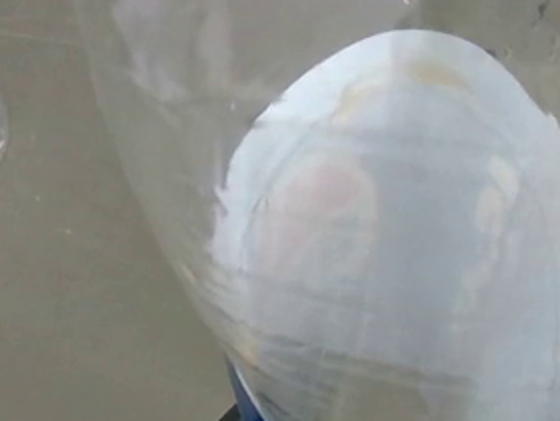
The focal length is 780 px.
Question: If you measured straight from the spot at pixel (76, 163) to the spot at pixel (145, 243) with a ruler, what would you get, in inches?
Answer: 2.6

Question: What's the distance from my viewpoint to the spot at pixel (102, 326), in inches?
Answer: 17.9

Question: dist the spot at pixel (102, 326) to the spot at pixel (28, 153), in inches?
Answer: 4.6

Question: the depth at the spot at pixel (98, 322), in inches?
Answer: 18.0

